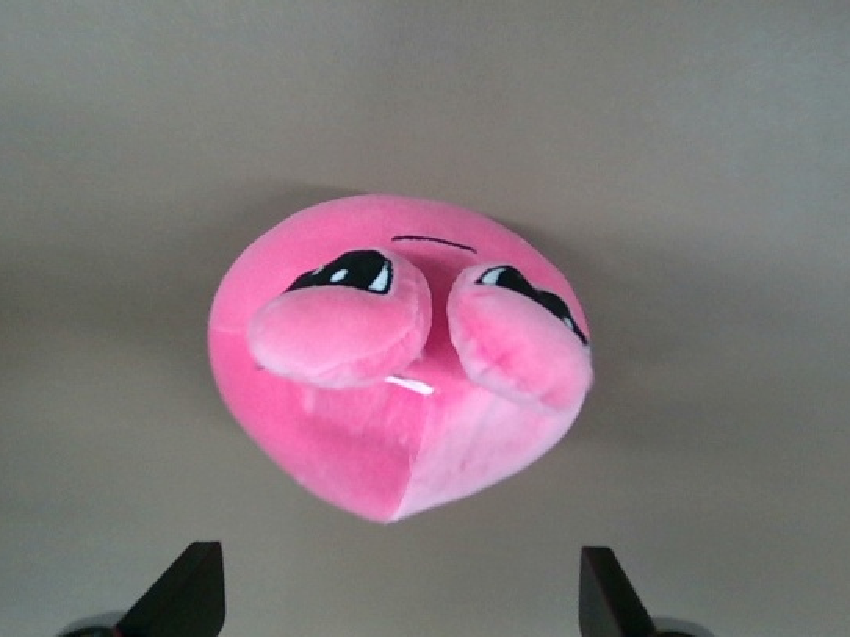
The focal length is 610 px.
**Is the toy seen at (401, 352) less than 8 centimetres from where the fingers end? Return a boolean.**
True

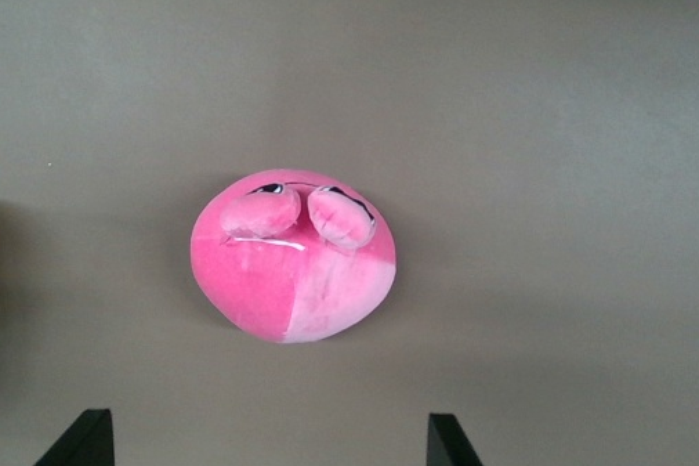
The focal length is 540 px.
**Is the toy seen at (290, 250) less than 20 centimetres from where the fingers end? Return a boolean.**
False

